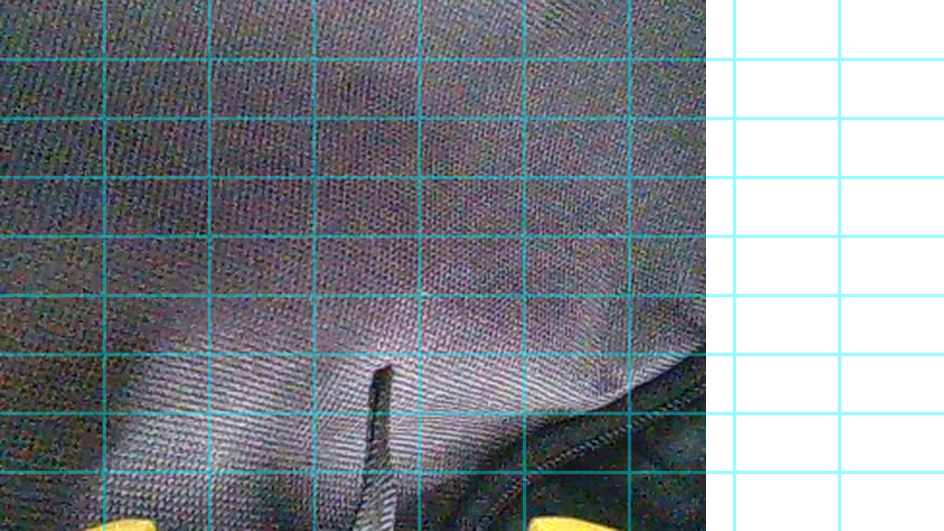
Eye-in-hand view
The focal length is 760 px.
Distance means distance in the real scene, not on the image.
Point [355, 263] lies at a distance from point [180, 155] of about 3 cm.
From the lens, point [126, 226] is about 10 cm away.
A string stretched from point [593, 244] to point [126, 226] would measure 8 cm.
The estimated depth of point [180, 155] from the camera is 11 cm.
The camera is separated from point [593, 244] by 14 cm.
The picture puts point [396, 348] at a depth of 12 cm.
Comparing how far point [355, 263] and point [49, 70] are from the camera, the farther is point [355, 263].
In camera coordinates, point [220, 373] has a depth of 11 cm.
